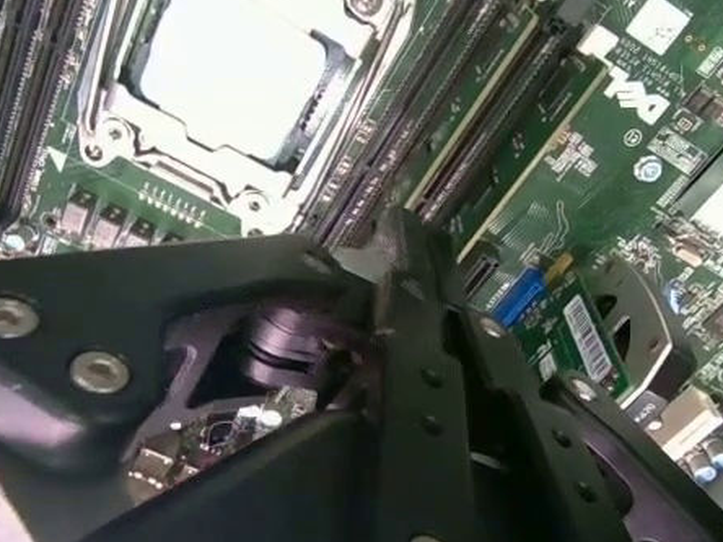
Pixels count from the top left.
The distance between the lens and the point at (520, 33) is 17.1 cm.
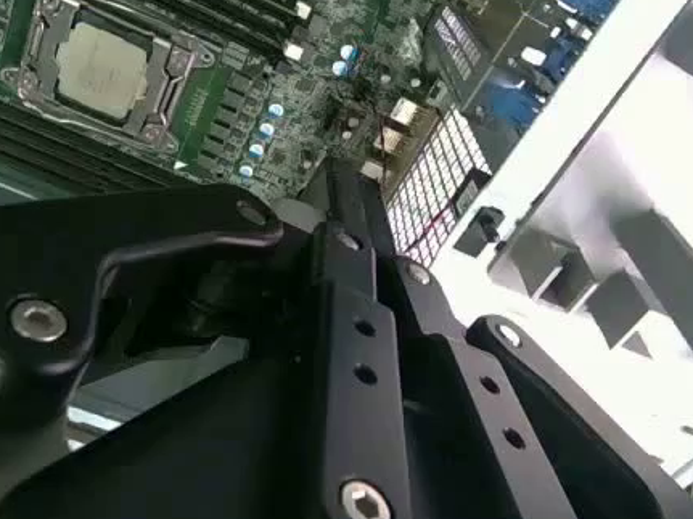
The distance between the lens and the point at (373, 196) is 15.6 cm.
